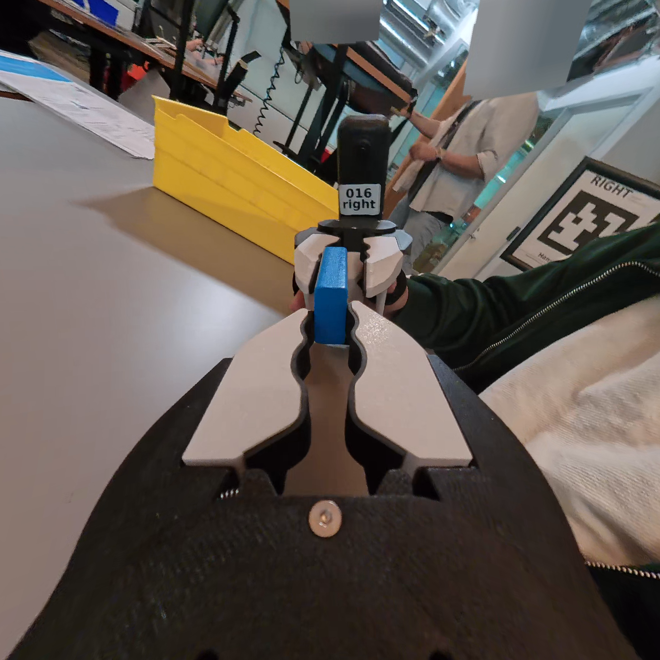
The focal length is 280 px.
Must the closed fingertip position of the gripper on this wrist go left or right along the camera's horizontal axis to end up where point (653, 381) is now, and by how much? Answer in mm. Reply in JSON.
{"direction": "right", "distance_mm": 264}

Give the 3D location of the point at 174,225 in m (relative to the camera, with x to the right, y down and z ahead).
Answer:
(-0.188, -0.127, 0.335)

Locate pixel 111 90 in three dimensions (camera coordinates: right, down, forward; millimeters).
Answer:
(-1948, -2135, 2469)

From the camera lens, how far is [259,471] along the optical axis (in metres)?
0.060

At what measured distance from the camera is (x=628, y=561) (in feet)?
0.605

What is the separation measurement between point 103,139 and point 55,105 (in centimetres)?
8.6

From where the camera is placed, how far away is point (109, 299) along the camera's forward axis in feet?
0.679

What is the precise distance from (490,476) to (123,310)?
0.243 meters

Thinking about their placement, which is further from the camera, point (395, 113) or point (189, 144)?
point (395, 113)

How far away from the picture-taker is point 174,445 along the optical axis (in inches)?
2.63

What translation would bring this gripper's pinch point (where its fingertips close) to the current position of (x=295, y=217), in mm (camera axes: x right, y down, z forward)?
(-46, -145, 235)

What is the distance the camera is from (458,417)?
7.3 centimetres

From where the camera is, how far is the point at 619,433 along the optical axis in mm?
223

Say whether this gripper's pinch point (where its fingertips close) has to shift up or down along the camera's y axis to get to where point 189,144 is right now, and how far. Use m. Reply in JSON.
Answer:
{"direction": "up", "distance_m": 0.219}

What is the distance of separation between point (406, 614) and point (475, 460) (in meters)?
0.034

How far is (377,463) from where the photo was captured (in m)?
0.070

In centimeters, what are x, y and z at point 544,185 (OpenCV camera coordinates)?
(226.6, -152.2, 292.3)

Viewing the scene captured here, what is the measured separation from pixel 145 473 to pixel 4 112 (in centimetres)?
52.2

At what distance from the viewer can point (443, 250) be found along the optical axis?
4313 mm

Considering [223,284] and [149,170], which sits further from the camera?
[149,170]

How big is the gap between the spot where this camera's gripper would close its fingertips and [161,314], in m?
0.155

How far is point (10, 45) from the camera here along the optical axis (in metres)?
1.796

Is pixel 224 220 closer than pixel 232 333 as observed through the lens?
No

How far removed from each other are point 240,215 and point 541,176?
387.5 centimetres

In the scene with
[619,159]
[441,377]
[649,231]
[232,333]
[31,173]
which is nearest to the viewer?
[441,377]

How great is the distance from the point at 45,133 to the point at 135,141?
0.151m

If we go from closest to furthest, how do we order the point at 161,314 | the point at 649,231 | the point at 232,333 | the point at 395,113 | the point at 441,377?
the point at 441,377
the point at 161,314
the point at 232,333
the point at 649,231
the point at 395,113
